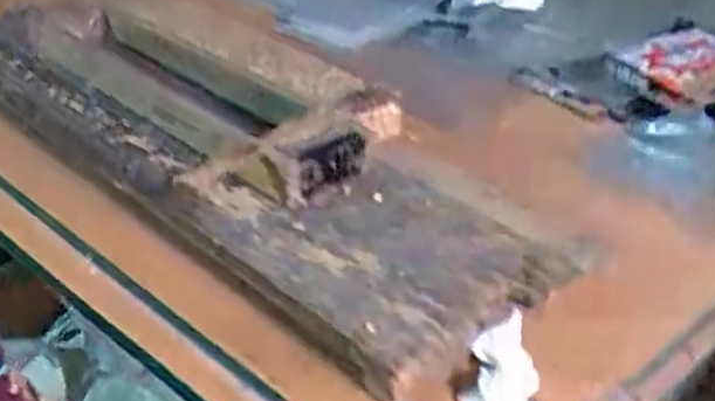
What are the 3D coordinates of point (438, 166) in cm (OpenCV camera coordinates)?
(6.9, -2.9, 73.8)

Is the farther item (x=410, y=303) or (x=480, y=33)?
(x=480, y=33)

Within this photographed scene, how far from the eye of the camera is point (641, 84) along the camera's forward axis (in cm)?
92.3

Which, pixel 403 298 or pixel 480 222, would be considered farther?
pixel 480 222

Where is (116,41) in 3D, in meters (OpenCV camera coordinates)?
(-0.248, -0.164, 0.885)

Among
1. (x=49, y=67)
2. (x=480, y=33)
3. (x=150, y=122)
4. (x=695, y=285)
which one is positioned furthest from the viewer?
(x=480, y=33)

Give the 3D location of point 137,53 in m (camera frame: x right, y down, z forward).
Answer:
(-0.223, -0.150, 0.874)

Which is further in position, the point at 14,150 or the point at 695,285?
the point at 14,150

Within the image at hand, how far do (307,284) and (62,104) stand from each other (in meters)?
0.354

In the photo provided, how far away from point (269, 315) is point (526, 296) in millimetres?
171

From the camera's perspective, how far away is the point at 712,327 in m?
0.626

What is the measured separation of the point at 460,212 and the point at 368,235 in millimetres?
82

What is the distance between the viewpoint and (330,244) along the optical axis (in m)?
0.598

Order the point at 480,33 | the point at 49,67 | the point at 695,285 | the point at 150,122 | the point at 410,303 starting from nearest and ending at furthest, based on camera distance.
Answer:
the point at 410,303 < the point at 695,285 < the point at 150,122 < the point at 49,67 < the point at 480,33

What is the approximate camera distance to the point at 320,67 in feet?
2.455

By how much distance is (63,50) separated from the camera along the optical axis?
2.796 feet

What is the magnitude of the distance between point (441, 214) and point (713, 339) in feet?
0.706

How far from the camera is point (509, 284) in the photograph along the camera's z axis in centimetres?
57.8

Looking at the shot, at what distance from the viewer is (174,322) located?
1.933 feet

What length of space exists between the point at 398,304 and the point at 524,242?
0.141 meters

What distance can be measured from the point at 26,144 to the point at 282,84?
0.831ft

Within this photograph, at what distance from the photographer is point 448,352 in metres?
0.532

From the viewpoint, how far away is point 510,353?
0.522 m
